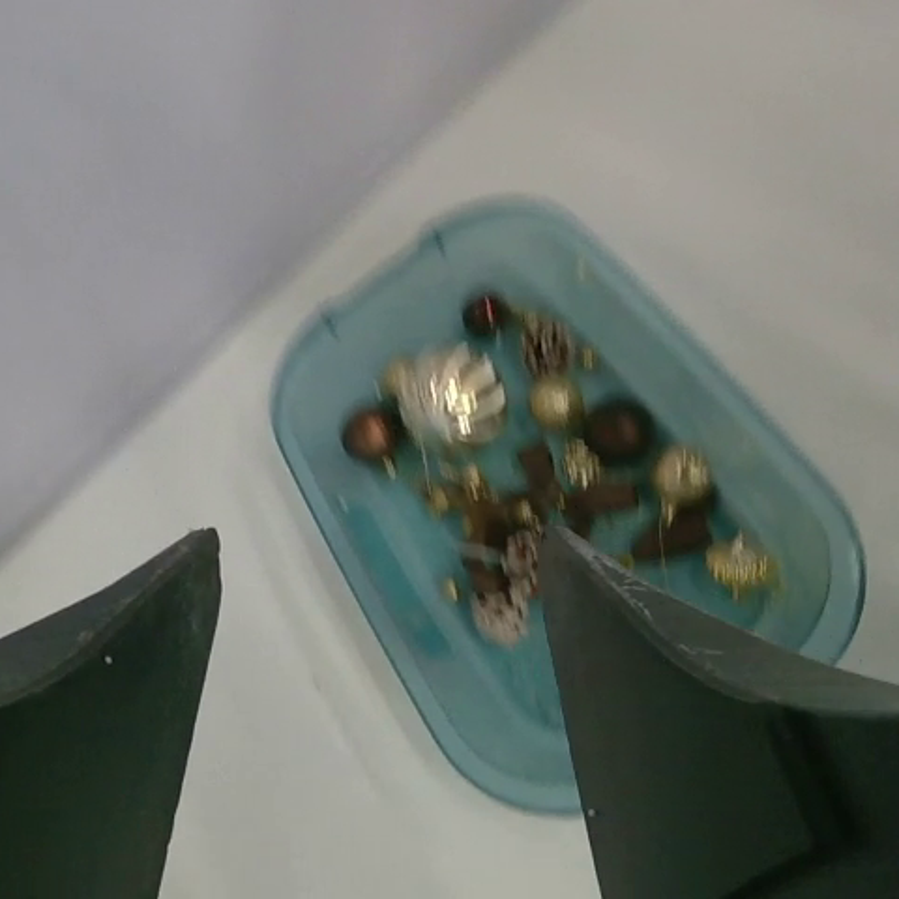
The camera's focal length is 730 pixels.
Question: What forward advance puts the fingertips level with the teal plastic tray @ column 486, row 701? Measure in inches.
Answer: Looks like 3.8 in.

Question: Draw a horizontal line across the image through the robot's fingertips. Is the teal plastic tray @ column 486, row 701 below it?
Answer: Yes.

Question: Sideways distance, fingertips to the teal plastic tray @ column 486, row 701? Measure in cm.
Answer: Looks like 6.7 cm to the right.

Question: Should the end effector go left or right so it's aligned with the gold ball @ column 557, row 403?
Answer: Confirmed: right.

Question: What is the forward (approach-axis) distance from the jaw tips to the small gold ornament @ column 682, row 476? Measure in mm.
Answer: I'd say 196 mm.

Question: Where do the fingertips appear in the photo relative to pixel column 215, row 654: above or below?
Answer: The fingertips appear above pixel column 215, row 654 in the photo.

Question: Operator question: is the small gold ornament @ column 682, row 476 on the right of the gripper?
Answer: Yes.

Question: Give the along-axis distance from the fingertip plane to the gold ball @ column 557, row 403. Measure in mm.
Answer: Approx. 262 mm.

